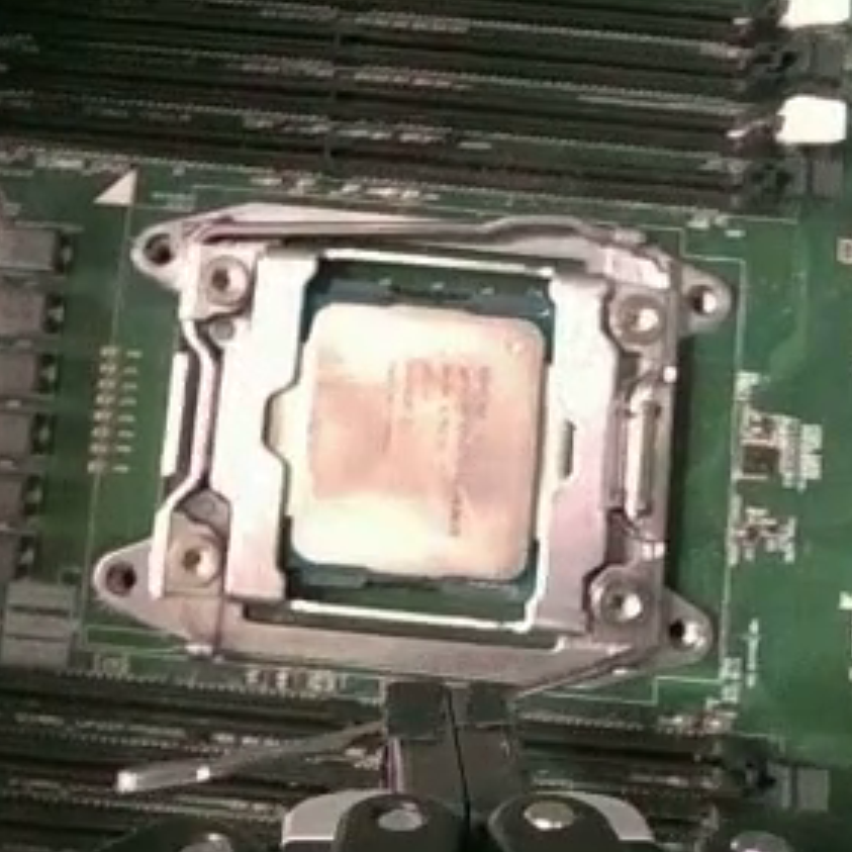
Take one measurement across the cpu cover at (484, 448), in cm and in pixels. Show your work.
True size ≈ 8.3 cm
Edge pixels: (169, 410), (666, 470)
Size in the image = sqrt((666 - 169)^2 + (470 - 410)^2) = 501 px
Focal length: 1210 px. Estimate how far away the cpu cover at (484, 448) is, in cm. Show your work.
Distance = focal length * true size / size in the image = 1210 * 8.3 / 501 = 20.0 cm
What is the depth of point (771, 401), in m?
0.20
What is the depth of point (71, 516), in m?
0.20
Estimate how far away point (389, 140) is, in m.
0.21
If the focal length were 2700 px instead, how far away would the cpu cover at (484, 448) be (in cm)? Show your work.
Distance = focal length * true size / size in the image = 2700 * 8.3 / 501 = 44.7 cm
